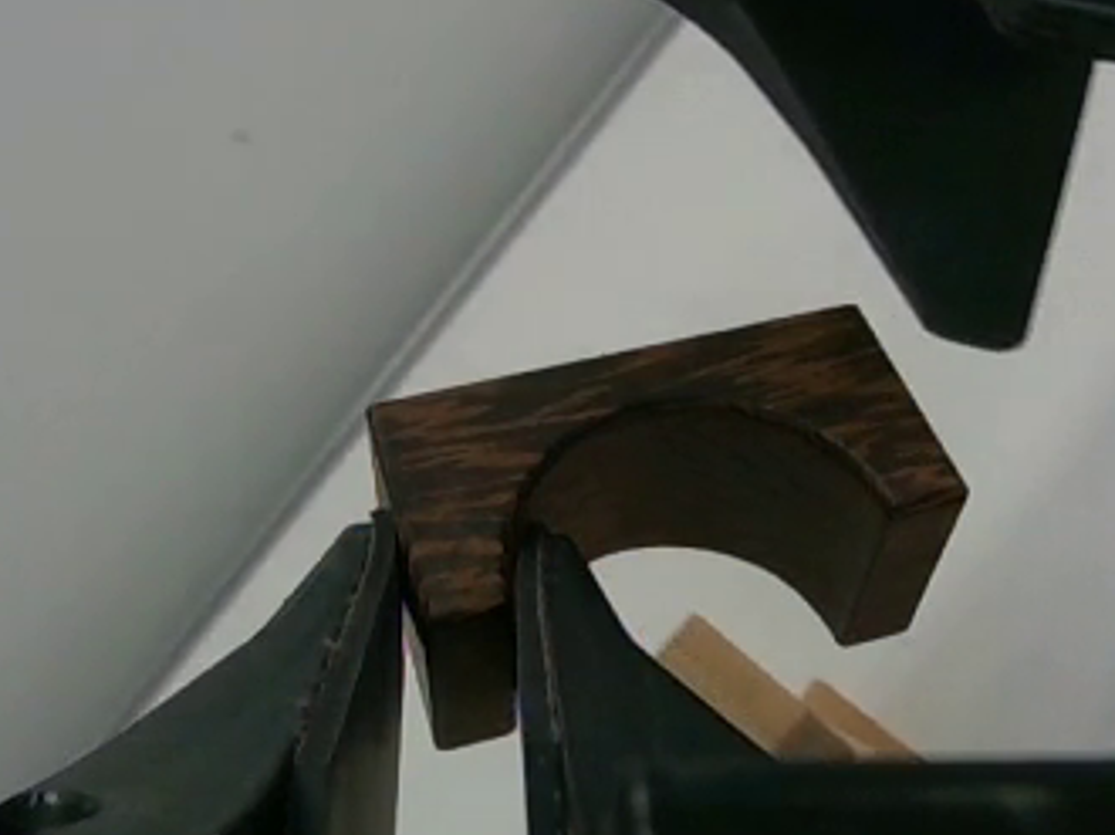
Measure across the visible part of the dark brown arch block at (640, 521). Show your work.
True size: about 6.0 cm
Edges: (406, 578), (945, 449)
Apparent size = sqrt((945 - 406)^2 + (578 - 449)^2) = 554 px
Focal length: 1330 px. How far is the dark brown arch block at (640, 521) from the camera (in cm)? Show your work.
Depth = focal length * true size / apparent size = 1330 * 6.0 / 554 = 14.4 cm
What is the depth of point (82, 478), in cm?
76.5
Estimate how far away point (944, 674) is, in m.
0.43
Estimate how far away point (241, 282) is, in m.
0.79
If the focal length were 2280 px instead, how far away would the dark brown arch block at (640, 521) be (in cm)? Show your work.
Depth = focal length * true size / apparent size = 2280 * 6.0 / 554 = 24.7 cm
